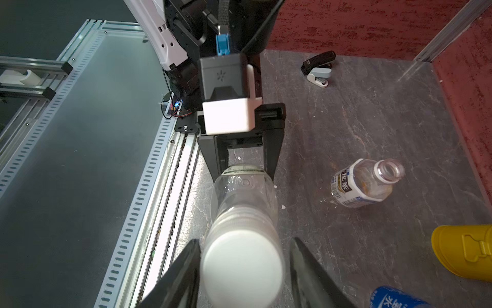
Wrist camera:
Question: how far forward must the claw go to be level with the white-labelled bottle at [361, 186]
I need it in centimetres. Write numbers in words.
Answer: fifteen centimetres

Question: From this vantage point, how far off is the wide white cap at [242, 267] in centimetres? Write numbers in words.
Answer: seven centimetres

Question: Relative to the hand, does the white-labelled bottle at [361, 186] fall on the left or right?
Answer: right

